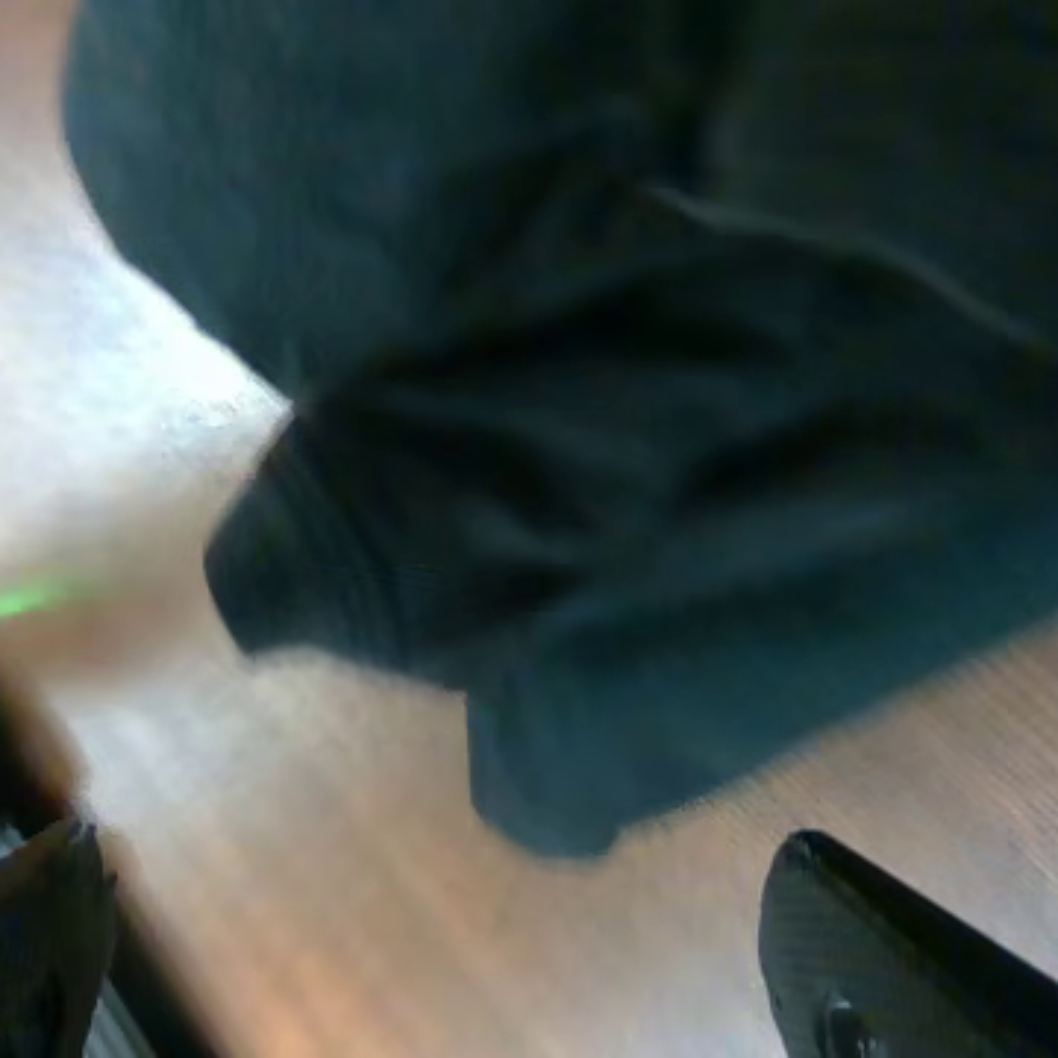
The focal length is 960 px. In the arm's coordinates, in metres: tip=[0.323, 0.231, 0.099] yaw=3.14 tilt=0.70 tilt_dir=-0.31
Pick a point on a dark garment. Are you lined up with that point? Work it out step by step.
Dark garment: at (827, 192)
Going straight down, the gripper lands at: (773, 632)
Offset right in the picture ≈ 0.002 m
Offset up in the picture ≈ 0.073 m
Picture right, in the arm's axes = (cos(yaw), sin(yaw)) = (cos(3.14), sin(3.14)) = (-1.000, 0.002)
Picture up, in the arm's axes = (-sin(yaw), cos(yaw)) = (-0.002, -1.000)
Move = offset right · picture right + offset up · picture up = 0.002 · (-1.000, 0.002) + 0.073 · (-0.002, -1.000) = (-0.002, -0.073) m
Target = tip + move = (0.323, 0.231) + (-0.002, -0.073) = (0.321, 0.158) m
Distance to move = √((-0.002)² + (-0.073)²) = 0.073 m
Lined up (within 0.02 m)? 0.073 ≥ 0.02, so no
